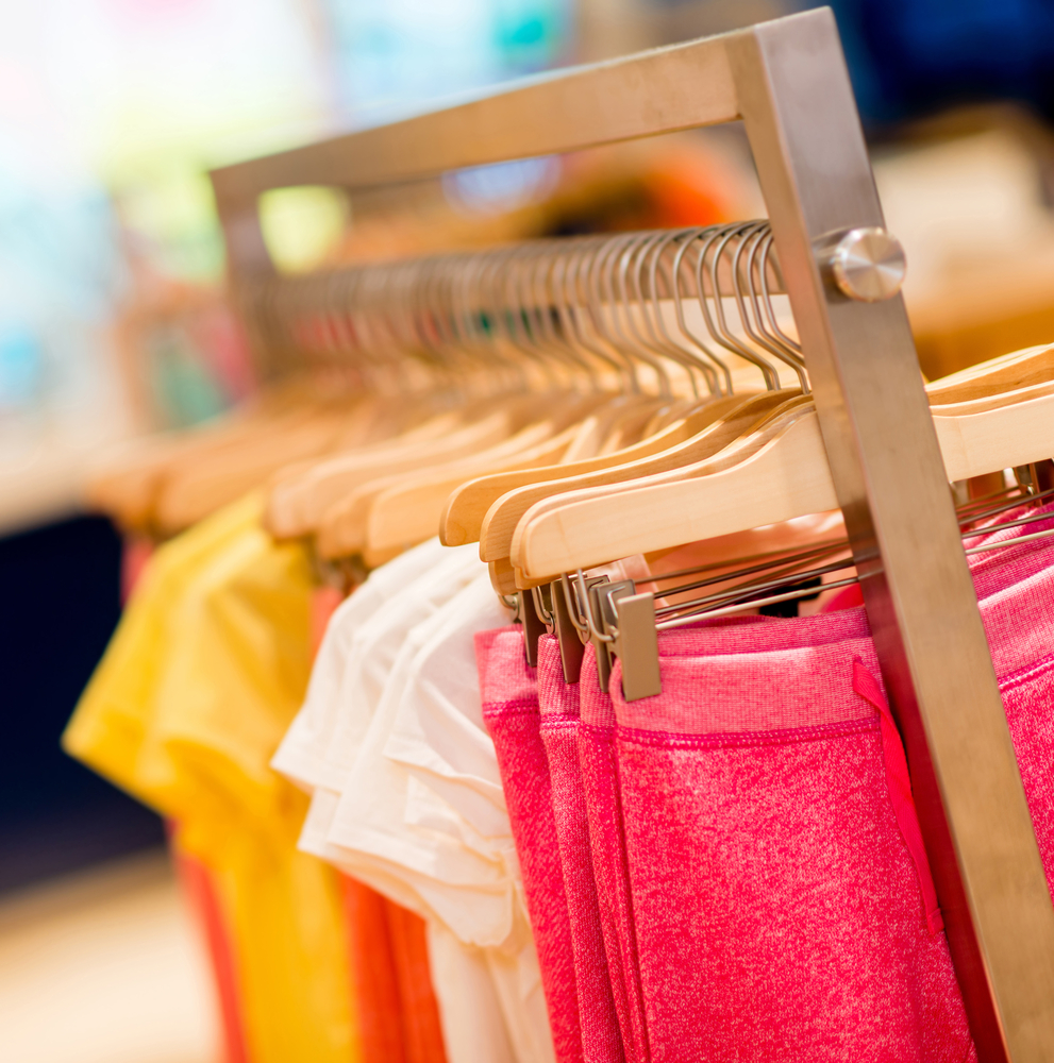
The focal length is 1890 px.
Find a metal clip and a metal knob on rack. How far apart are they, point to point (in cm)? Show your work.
Metal clip: pixel (605, 623), depth ≈ 75.9 cm
Metal knob on rack: pixel (867, 264), depth ≈ 70.6 cm
Offset in the image plane ≈ 16.7 cm
Depth offset = 75.9 - 70.6 = 5.3 cm
Distance = sqrt(offset in the image plane^2 + depth offset^2) = sqrt(16.7^2 + 5.3^2) = 17.5 cm
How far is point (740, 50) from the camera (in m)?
0.708
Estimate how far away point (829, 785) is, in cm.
74.6
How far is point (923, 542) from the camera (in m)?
0.731
